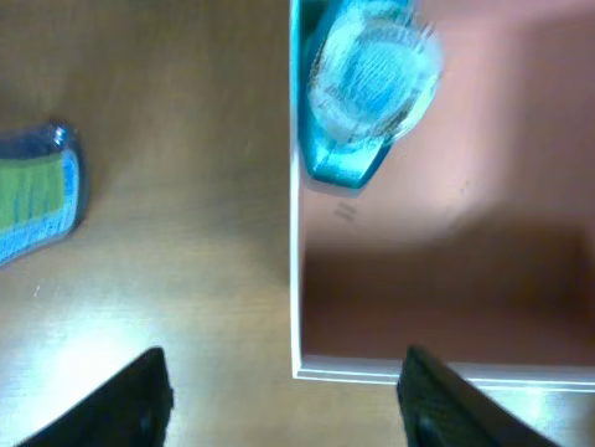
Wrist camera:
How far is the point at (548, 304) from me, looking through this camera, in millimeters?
287 mm

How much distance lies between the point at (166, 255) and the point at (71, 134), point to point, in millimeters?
110 mm

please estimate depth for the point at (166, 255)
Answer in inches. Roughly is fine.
12 in

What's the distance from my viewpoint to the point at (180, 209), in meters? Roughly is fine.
0.30 m

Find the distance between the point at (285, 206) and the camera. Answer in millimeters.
289 mm

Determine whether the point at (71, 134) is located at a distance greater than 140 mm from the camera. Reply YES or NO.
YES

